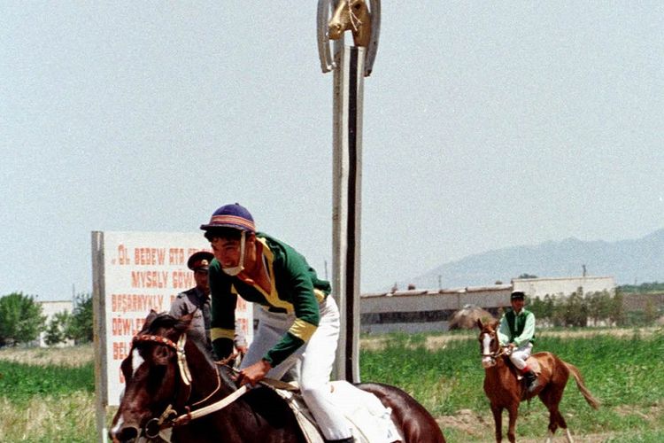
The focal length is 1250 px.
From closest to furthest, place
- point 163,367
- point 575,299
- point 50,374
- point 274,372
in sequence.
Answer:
point 163,367
point 274,372
point 50,374
point 575,299

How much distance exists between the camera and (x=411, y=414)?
8.05 meters

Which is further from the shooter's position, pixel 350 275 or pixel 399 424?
pixel 350 275

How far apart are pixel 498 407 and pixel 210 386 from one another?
1317cm

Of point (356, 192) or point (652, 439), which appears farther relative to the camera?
point (652, 439)

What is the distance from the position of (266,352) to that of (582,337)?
3159 cm

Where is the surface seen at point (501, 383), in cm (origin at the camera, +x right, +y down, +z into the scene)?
(261, 249, 1928)

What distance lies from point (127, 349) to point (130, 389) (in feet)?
19.6

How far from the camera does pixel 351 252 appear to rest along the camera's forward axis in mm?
11305

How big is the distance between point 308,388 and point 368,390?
3.30 feet

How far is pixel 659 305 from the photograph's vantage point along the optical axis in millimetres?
77750

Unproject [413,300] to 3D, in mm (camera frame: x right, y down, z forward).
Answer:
(4607, 4458, 70375)

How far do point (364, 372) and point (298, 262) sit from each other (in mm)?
19654

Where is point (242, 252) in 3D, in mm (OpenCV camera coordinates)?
(-491, 167, 6832)

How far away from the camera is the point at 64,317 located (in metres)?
77.9

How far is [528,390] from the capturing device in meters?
19.9

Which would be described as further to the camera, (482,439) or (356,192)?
(482,439)

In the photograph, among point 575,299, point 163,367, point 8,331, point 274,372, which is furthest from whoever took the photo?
point 8,331

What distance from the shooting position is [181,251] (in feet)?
40.4

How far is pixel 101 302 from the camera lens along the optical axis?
1180 centimetres

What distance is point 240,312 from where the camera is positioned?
1297cm

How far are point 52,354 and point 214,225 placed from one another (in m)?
45.1

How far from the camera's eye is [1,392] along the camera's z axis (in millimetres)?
23297
